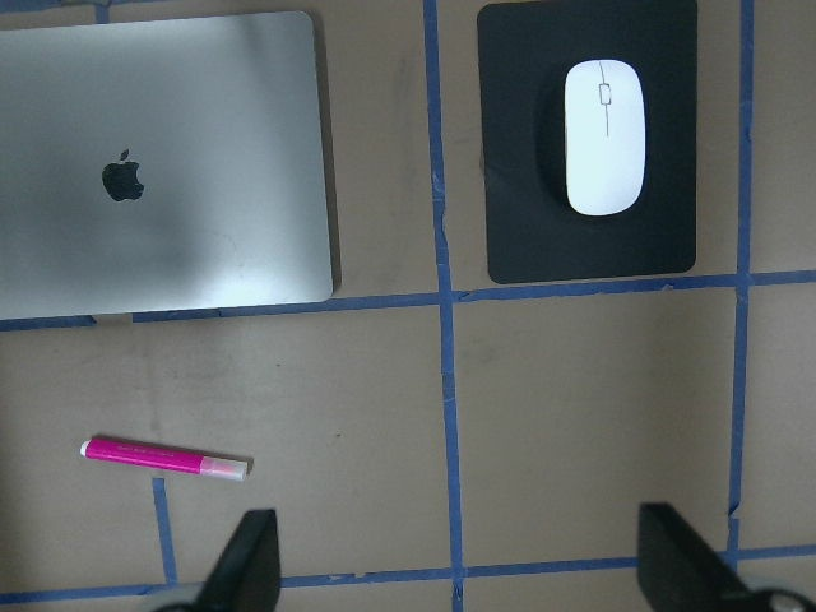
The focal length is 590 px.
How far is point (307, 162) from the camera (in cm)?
44.3
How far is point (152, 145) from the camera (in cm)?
44.0
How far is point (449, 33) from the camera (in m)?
0.434
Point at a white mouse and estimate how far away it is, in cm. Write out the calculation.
Position in the image: (604, 124)
Edge pixels: (604, 60), (604, 214)
Size in the image = 214 - 60 = 154 px
Actual size ~ 11.0 cm
Depth = focal length * actual size / size in the image = 590 * 11.0 / 154 = 42.1 cm
